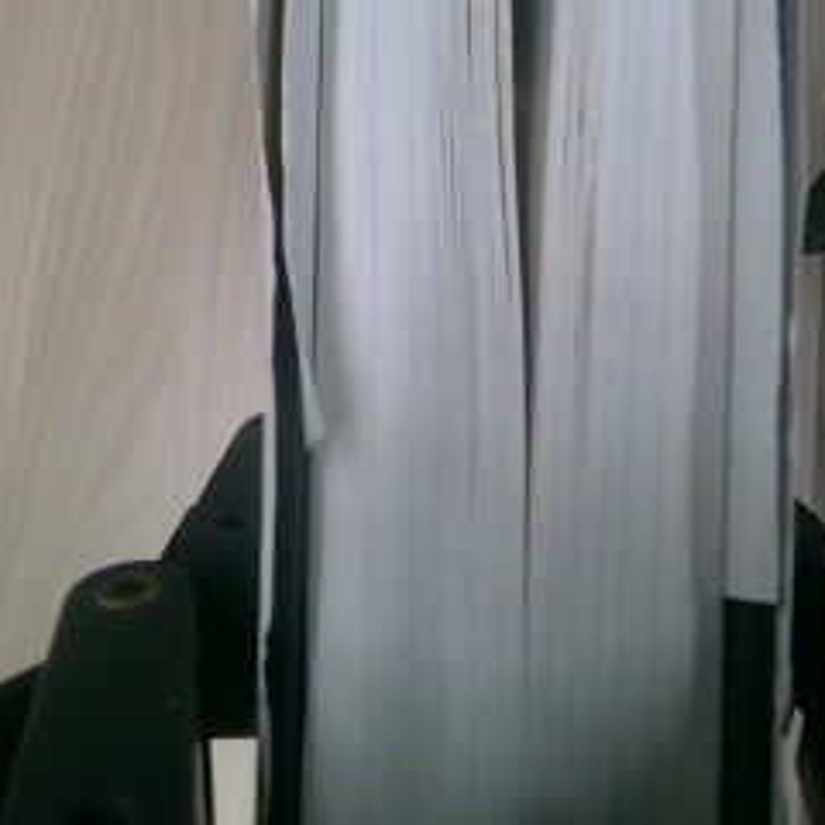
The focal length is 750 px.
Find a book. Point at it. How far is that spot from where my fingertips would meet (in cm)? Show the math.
Where the fingertips would meet: pixel (459, 462), depth ≈ 11.4 cm
Book: pixel (534, 166), depth ≈ 6.9 cm
Ahead = object depth - fingertip depth = 6.9 - 11.4 = -4.5 cm
Right of the fingertips ≈ 0.3 cm
Down from the fingertips ≈ -3.0 cm
Distance = √(ahead² + right² + down²) = √((-4.5)² + 0.3² + (-3.0)²) = 5.4 cm
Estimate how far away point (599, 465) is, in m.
0.065
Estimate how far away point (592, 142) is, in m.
0.068
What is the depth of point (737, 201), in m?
0.067
